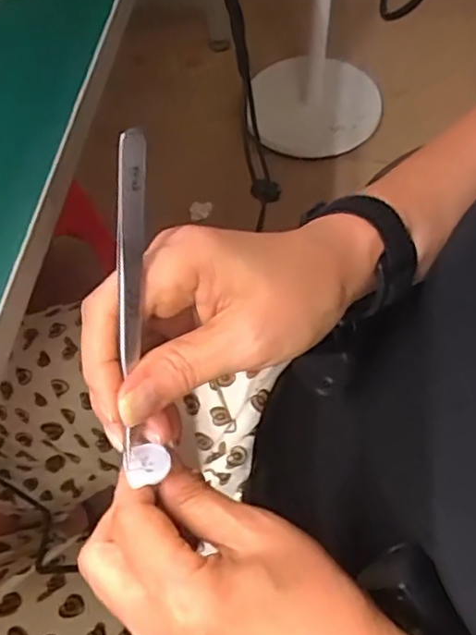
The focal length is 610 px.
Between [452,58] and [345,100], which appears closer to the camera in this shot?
[345,100]

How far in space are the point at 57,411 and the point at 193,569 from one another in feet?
1.125

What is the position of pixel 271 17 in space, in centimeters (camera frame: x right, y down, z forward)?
(8.0, -72.8, 146.9)

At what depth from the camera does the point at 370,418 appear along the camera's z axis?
1.059 ft

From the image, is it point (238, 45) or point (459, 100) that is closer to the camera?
point (238, 45)

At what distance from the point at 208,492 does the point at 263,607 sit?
0.056 m

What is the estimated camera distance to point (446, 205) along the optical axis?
0.321 m

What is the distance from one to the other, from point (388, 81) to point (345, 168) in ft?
0.924

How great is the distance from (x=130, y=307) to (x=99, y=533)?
0.316 ft

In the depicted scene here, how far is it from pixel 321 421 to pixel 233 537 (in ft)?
0.403

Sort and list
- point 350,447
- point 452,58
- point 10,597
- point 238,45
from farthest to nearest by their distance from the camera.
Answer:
point 452,58 > point 238,45 > point 10,597 > point 350,447

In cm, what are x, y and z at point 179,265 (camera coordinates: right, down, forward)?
(-2.2, -2.0, 23.3)

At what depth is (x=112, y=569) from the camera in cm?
23.8

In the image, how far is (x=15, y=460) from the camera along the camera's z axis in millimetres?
611

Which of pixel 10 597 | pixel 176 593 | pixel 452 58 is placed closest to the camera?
pixel 176 593

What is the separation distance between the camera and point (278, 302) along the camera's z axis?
24.1cm

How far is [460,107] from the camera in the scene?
4.700 ft

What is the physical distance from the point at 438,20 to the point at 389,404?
125.8 cm

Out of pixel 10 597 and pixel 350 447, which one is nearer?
pixel 350 447

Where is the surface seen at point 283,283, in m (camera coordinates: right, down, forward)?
(0.018, -0.014, 0.245)

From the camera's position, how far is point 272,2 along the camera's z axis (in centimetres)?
142.0

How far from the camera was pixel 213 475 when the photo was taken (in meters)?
0.434

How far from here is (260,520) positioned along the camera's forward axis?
0.246m
